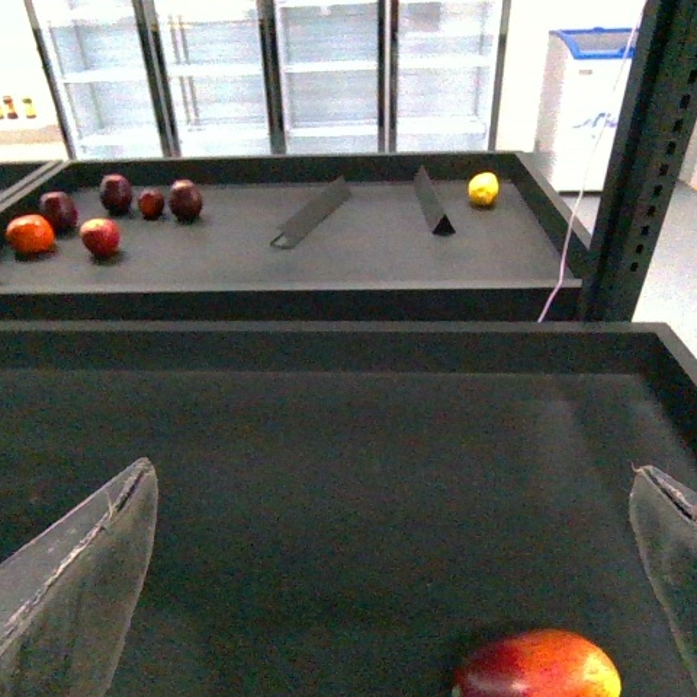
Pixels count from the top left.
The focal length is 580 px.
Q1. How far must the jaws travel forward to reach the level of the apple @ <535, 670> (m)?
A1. 0.169m

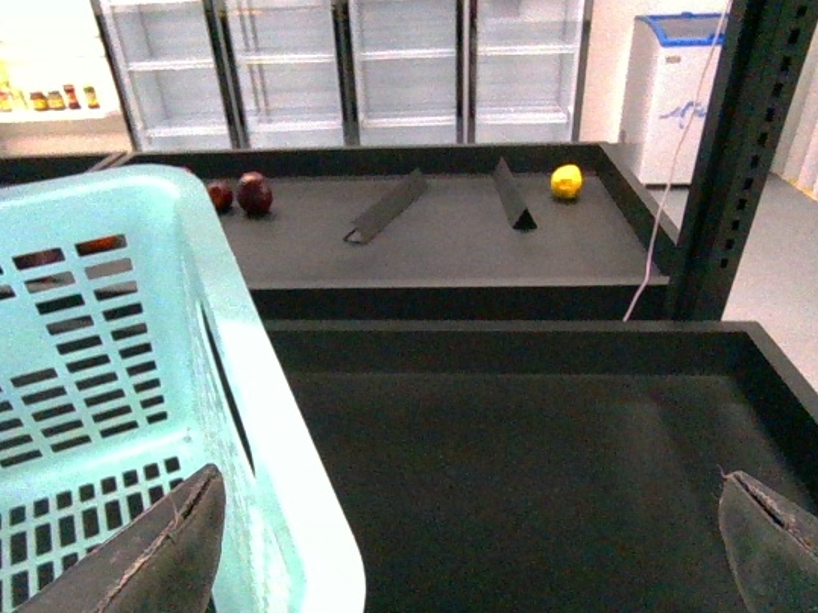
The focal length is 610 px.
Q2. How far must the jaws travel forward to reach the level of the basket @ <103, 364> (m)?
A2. 0.230m

